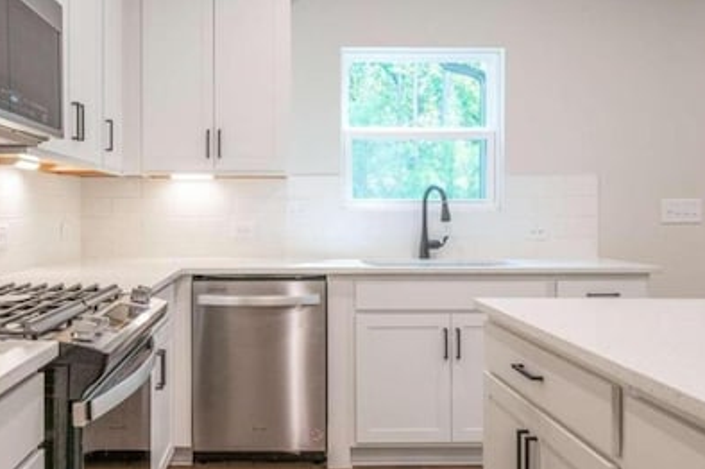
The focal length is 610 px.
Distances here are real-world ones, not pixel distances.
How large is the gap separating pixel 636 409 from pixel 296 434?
1883 millimetres

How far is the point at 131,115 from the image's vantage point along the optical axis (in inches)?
113

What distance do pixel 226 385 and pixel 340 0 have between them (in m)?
2.09

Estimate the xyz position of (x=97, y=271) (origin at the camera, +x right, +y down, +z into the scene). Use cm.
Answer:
(-105, 15, 242)

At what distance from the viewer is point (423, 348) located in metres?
2.81

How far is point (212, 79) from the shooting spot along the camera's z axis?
2.91m

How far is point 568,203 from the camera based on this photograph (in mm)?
3497

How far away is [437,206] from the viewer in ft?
11.1

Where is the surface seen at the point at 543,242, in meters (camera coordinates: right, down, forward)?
(1.04, 0.04, 3.48)

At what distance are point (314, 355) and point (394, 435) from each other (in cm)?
52

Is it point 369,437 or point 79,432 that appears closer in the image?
point 79,432

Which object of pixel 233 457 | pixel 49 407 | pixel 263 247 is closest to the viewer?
pixel 49 407

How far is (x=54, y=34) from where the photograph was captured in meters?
1.77

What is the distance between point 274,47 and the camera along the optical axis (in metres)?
2.93

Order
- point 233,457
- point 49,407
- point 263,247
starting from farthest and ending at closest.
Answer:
point 263,247 > point 233,457 > point 49,407

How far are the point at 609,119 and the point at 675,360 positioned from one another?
2.67 metres

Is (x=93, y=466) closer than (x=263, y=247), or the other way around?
(x=93, y=466)

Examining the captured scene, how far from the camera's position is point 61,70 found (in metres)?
1.88

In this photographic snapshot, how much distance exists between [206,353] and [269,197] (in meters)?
0.95

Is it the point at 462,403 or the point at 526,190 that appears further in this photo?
the point at 526,190

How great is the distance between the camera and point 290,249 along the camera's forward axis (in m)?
3.29

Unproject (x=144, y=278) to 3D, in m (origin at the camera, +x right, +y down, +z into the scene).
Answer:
(-0.78, 0.16, 2.20)

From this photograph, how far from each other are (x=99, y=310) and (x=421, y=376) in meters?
1.66
